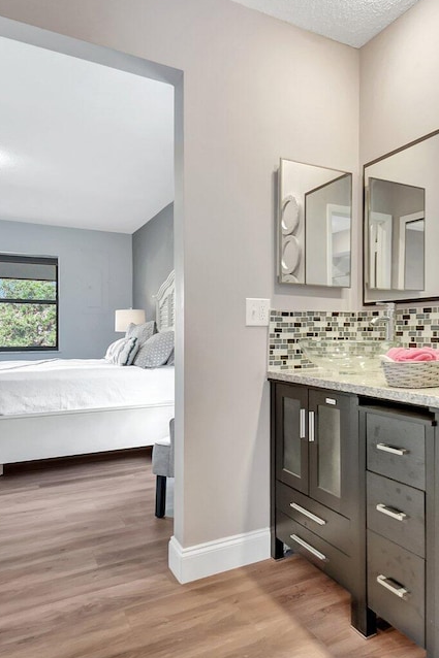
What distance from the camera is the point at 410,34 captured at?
78.8 inches

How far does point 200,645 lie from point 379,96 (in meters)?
2.46

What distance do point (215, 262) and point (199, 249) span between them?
0.09 meters

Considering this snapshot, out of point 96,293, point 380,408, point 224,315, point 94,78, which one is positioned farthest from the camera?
point 96,293

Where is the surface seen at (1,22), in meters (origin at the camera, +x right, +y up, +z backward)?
(-0.75, 1.07, -1.68)

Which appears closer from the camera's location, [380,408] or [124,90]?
[380,408]

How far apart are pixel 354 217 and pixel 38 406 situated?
9.06ft

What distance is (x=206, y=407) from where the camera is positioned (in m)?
1.93

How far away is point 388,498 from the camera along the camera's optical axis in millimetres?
1351

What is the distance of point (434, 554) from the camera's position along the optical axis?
1.18 metres

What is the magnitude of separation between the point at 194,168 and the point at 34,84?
176 cm

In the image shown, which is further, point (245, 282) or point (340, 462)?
point (245, 282)

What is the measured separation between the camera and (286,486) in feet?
6.38

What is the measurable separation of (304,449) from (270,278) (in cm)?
79

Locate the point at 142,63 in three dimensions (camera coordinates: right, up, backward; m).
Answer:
(-0.30, 1.07, -1.89)

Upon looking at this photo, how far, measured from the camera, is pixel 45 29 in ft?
5.61

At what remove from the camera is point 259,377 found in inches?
80.5

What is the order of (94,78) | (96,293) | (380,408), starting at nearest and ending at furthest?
(380,408) < (94,78) < (96,293)

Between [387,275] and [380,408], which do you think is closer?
[380,408]

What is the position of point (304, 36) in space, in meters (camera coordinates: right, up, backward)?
(0.41, 1.40, -2.18)

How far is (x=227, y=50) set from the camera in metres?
2.01

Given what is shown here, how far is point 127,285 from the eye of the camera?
23.0 feet

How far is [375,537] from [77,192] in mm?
4810
